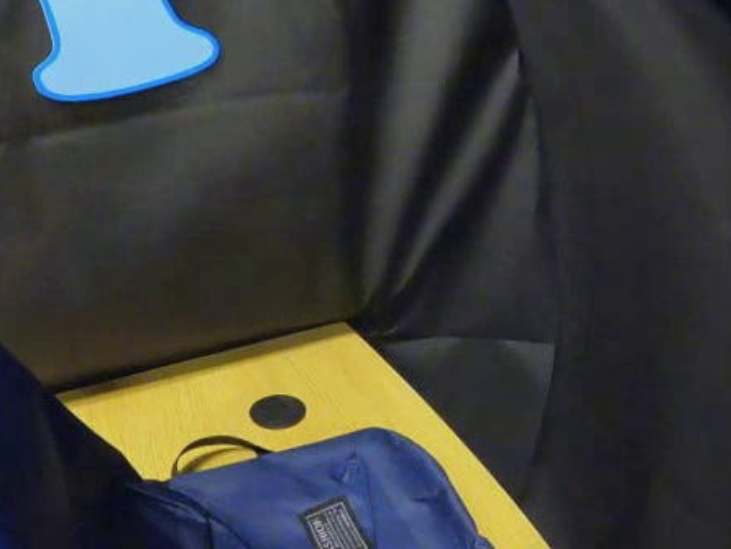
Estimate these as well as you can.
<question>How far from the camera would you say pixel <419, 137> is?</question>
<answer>Around 0.548 m.</answer>
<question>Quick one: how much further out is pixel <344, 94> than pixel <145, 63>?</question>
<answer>0.114 m.</answer>
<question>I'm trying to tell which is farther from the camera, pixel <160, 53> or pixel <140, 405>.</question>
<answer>Pixel <140, 405>, I'd say.</answer>
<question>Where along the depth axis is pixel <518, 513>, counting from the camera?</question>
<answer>Close to 0.348 m.</answer>
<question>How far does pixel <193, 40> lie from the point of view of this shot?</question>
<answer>About 0.391 m from the camera.</answer>
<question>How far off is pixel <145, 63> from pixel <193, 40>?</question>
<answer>Roughly 0.048 m in a straight line.</answer>
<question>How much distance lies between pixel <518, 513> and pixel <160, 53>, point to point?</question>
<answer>approx 0.475 m</answer>
